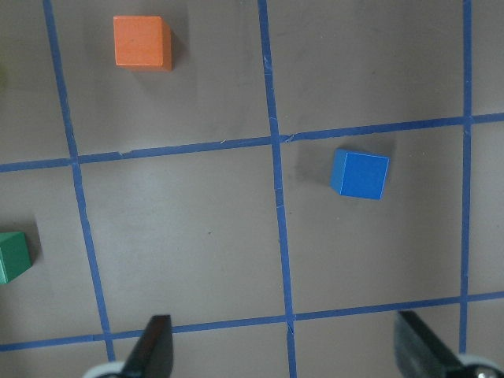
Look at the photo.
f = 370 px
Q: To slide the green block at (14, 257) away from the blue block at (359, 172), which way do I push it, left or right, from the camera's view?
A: Left
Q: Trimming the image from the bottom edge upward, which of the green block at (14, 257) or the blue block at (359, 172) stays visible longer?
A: The blue block
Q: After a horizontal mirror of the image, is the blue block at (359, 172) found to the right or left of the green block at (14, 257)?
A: Left
